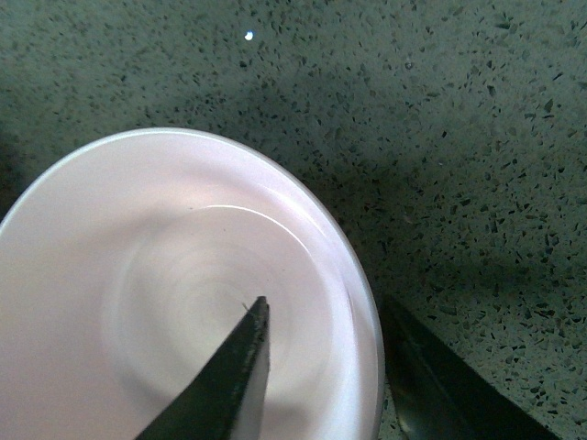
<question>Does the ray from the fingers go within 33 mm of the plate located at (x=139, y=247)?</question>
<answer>no</answer>
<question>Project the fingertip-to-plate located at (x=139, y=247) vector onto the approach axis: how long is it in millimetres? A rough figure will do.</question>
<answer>39</answer>
